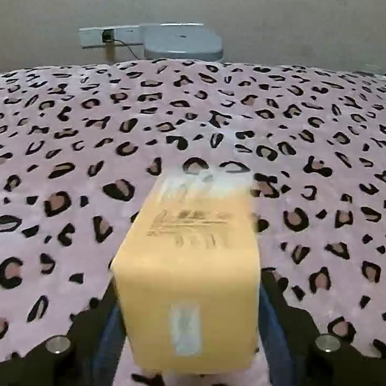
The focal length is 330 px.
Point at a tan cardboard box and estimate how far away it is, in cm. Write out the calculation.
Position in the image: (189, 292)
Endpoints: (111, 272), (260, 272)
Span in the image = 260 - 111 = 149 px
Physical span ≈ 4.5 cm
Distance = focal length · physical span / span in the image = 330 · 4.5 / 149 = 10.0 cm
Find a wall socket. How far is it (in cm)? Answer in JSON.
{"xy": [99, 36], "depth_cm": 118.9}
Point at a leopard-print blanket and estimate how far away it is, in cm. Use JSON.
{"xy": [15, 185], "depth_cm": 39.6}
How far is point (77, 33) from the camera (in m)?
1.185
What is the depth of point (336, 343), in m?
0.074
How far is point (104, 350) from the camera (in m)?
0.079
